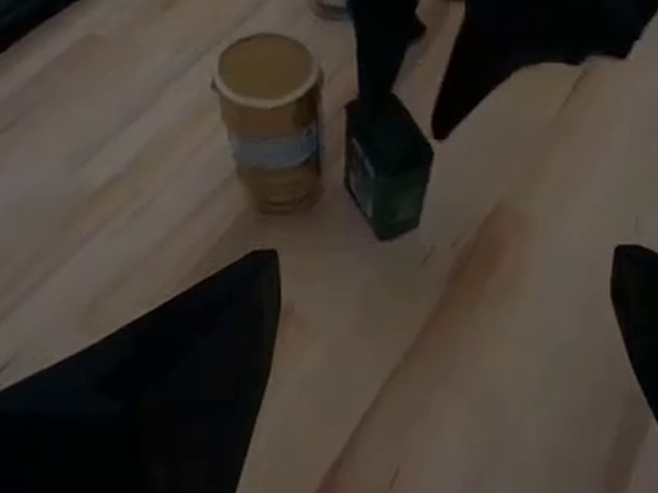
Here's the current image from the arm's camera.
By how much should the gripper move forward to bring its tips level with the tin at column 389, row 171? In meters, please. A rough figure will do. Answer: The tin at column 389, row 171: 0.23m.
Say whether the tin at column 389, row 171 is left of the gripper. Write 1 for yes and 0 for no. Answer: 1
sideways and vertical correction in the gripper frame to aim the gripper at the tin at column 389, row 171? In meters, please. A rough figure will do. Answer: Move the gripper 0.01m left and 0.06m down.
